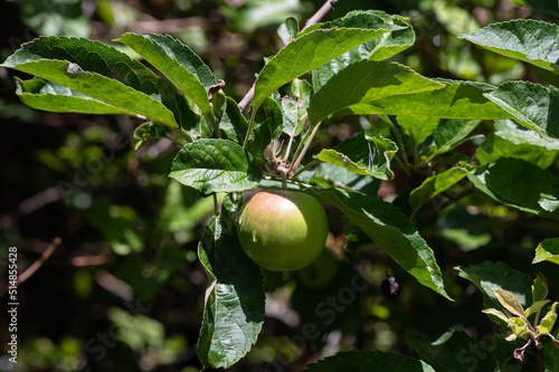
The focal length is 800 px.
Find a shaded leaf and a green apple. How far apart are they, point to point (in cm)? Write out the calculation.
Shaded leaf: at (435, 104), depth ≈ 42.9 cm
Green apple: at (283, 229), depth ≈ 42.5 cm
Difference in the image plane ≈ 10.5 cm
Depth difference = 42.9 - 42.5 = 0.4 cm
Straight-line distance = √(difference in the image plane² + depth difference²) = √(10.5² + 0.4²) = 10.5 cm
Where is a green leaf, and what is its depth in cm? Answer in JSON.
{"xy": [229, 293], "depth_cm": 44.1}
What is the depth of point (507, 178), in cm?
47.9
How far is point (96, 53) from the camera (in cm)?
44.7
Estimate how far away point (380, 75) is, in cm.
41.2
